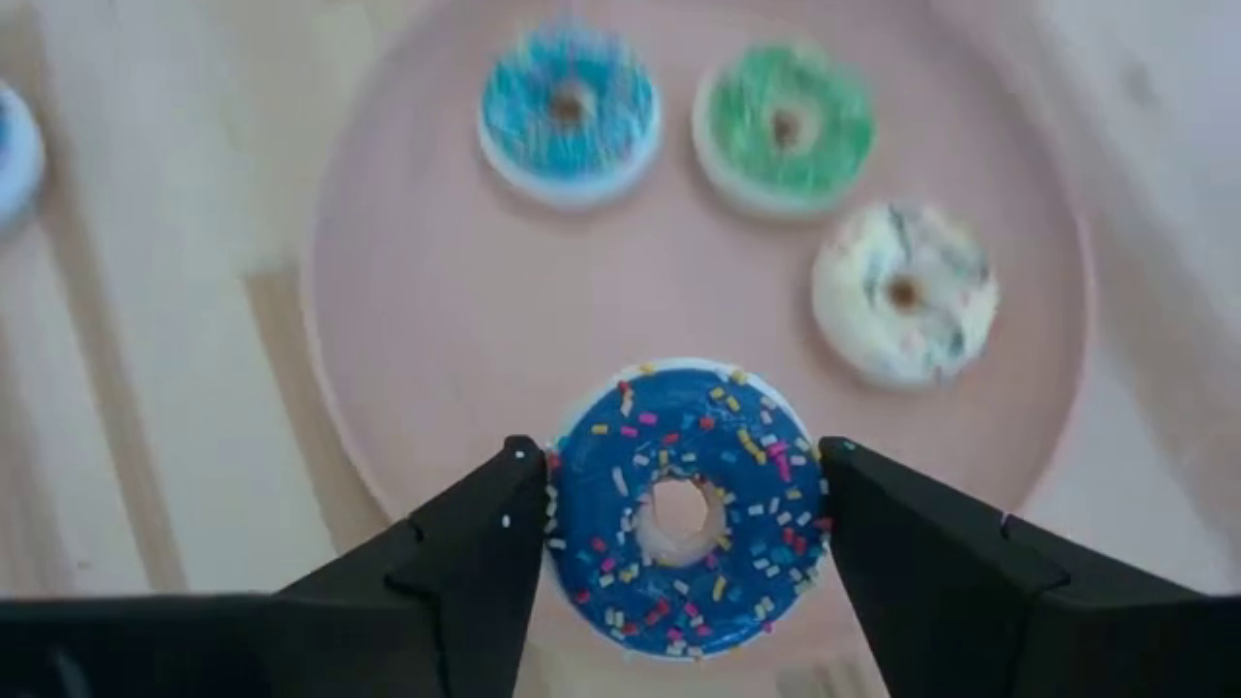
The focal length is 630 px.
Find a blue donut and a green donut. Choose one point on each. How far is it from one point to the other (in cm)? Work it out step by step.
Blue donut: at (695, 425), depth ≈ 9.9 cm
Green donut: at (790, 123), depth ≈ 16.8 cm
Offset in the image plane ≈ 8.1 cm
Depth offset = 16.8 − 9.9 = 6.9 cm
Total distance = √(offset in the image plane² + depth offset²) = √(8.1² + 6.9²) = 10.6 cm
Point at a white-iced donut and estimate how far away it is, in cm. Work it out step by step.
Pixel: (906, 289)
Opposite edges: (844, 230), (969, 363)
Span in the image = √((969 − 844)² + (363 − 230)²) = 183 px
True span ≈ 4.6 cm
Distance from the camera = focal length × true span ÷ span in the image = 630 × 4.6 ÷ 183 = 15.8 cm
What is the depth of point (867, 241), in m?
0.16
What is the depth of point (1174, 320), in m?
0.19
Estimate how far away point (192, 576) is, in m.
0.16
